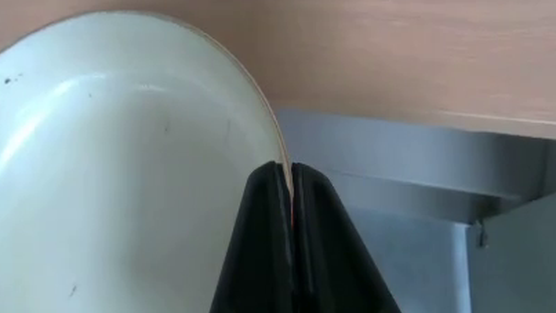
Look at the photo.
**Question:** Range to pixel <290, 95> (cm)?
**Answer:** 22 cm from the camera.

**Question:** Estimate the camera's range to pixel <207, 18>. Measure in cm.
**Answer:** 25 cm.

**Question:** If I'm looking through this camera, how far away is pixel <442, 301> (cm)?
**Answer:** Around 79 cm.

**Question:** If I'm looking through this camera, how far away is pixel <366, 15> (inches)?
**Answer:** That's 9 in.

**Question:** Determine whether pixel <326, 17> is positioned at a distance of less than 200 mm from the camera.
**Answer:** no

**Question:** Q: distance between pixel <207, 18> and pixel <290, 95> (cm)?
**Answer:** Somewhere around 7 cm.

